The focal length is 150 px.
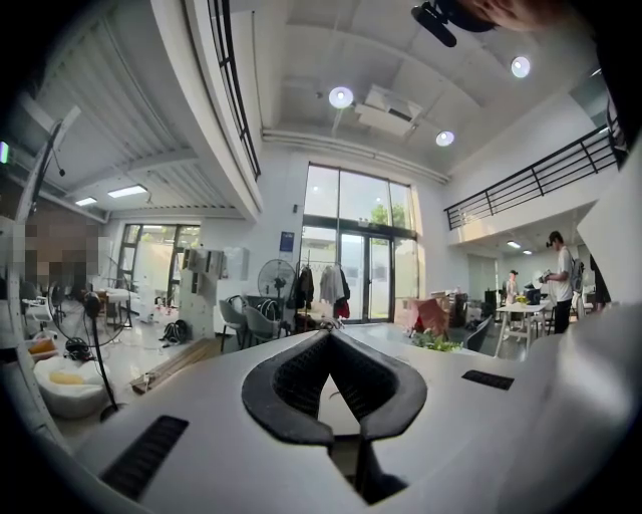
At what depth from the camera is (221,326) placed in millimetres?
2444

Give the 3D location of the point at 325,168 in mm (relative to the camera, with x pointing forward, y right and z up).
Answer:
(4203, -4, 2673)

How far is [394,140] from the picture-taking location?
13.820 feet

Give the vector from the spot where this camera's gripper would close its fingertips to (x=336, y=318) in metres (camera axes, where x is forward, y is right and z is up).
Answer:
(3.414, 0.256, -1.450)

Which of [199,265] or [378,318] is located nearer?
[199,265]

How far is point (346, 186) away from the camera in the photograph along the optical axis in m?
4.252

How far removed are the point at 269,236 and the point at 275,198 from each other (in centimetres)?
99.7

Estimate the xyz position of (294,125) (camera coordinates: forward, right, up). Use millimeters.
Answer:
(3715, -944, 3958)

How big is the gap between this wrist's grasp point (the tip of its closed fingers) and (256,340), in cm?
217.9

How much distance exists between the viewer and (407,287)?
4188 mm

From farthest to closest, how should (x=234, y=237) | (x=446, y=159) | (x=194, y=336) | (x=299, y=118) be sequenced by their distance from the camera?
(x=446, y=159)
(x=299, y=118)
(x=234, y=237)
(x=194, y=336)

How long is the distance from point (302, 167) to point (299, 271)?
2.870 meters

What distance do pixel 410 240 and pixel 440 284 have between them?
1.707 meters

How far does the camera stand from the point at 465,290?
14.090 ft

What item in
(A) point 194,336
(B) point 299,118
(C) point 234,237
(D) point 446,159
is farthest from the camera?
(D) point 446,159

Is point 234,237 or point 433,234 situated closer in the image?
point 234,237

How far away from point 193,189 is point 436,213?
6805mm

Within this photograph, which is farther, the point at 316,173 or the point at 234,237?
the point at 316,173

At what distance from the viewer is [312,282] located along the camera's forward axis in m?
3.075

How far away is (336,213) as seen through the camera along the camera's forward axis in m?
4.013

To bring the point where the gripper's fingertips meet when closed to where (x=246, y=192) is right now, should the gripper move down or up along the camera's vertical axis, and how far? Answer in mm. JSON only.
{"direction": "up", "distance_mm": 1215}

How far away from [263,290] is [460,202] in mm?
6378

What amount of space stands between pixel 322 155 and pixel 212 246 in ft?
12.678

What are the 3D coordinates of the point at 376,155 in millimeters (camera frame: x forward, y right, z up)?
(3964, 1536, 3070)

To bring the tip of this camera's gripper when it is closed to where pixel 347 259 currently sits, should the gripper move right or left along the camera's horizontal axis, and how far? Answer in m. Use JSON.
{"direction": "right", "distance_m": 0.573}

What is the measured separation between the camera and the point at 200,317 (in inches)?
91.52

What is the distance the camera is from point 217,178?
66.86 inches
